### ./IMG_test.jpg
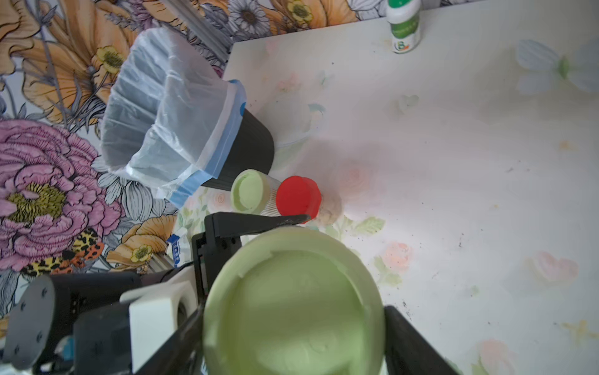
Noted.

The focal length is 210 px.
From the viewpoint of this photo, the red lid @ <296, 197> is 32 cm away.
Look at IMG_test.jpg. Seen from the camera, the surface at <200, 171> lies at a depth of 33 cm.
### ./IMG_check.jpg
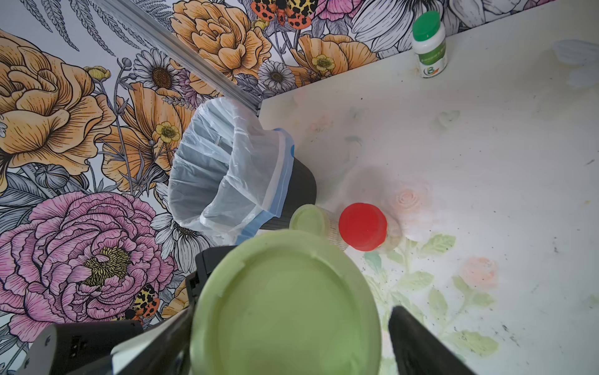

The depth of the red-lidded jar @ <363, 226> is 32 cm.
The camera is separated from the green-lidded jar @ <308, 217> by 38 cm.
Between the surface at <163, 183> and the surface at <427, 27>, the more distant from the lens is the surface at <163, 183>.
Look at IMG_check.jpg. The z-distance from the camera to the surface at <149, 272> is 60 cm.
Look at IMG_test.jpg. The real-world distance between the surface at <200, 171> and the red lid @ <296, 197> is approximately 16 cm.
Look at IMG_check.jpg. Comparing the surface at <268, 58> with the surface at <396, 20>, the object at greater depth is the surface at <268, 58>.
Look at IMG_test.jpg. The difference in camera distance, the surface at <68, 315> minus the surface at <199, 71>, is -19 cm.
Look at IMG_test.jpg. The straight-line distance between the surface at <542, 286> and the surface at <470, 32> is 37 cm.
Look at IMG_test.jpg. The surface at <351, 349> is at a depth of 9 cm.
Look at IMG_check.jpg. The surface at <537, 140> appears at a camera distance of 32 cm.
